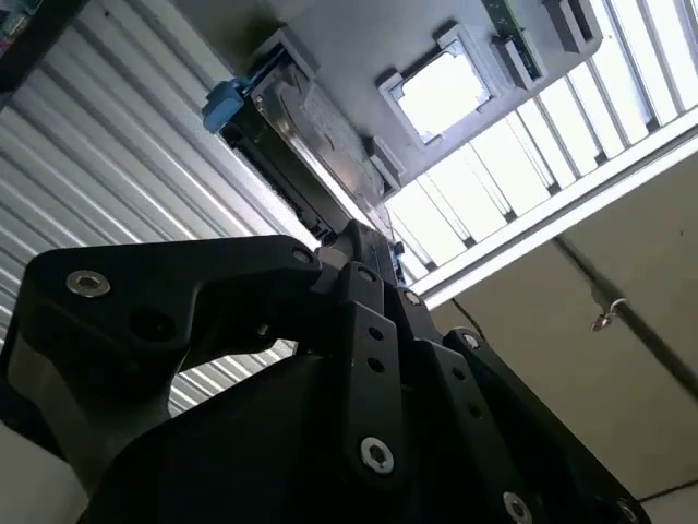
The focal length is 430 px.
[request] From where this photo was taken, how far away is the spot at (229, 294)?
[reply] 9.4 cm
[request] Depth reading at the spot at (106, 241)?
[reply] 36.7 cm
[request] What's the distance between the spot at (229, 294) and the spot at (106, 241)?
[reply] 32.8 cm
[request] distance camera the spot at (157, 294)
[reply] 7.7 cm
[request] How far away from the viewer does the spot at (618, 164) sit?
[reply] 33.3 cm
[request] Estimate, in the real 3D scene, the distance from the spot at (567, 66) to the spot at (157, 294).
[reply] 31.0 cm
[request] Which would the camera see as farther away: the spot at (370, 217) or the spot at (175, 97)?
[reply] The spot at (175, 97)
